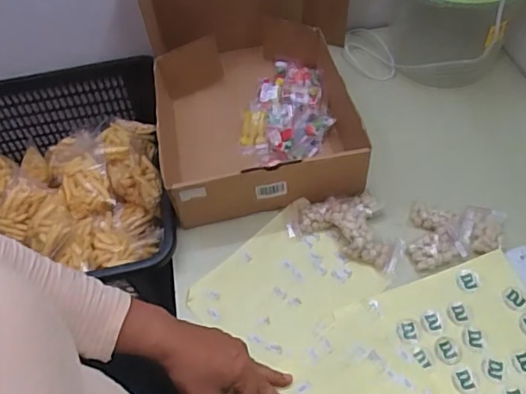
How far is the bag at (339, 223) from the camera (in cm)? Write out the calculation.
Edge pixels: (295, 207), (395, 257)
True size ≈ 14.7 cm
Size in the image = √((395 − 295)² + (257 − 207)²) = 112 px
Focal length ≈ 500 px
Distance = focal length × true size ÷ size in the image = 500 × 14.7 ÷ 112 = 65.6 cm
